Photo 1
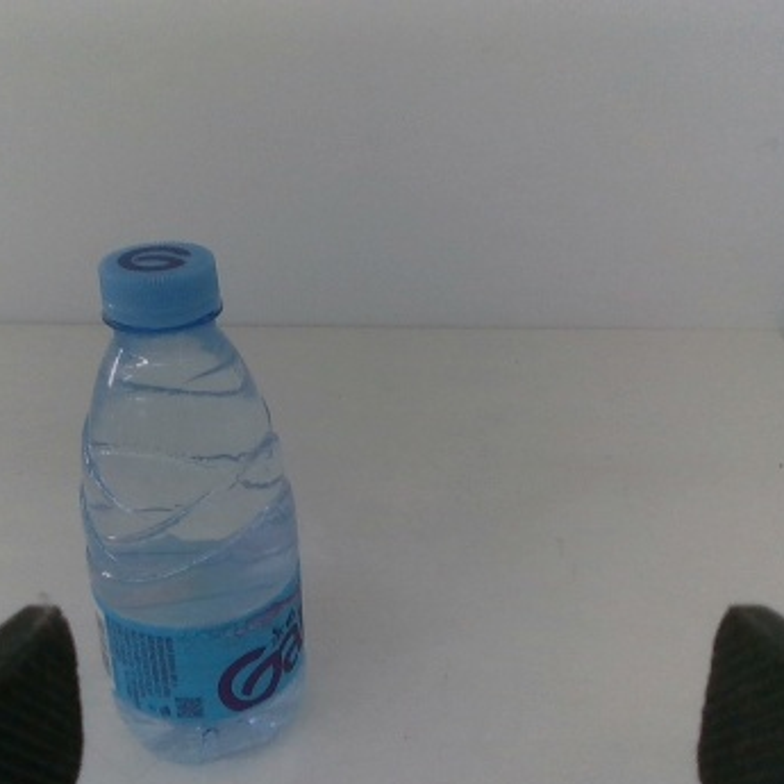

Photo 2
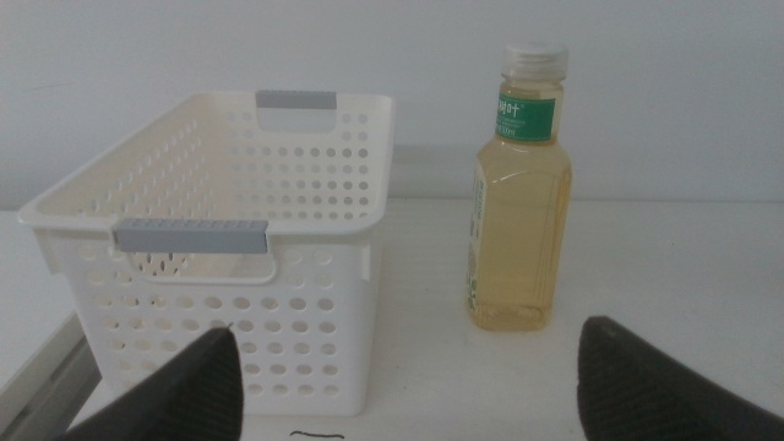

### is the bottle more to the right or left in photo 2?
right

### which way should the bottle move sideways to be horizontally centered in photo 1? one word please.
right

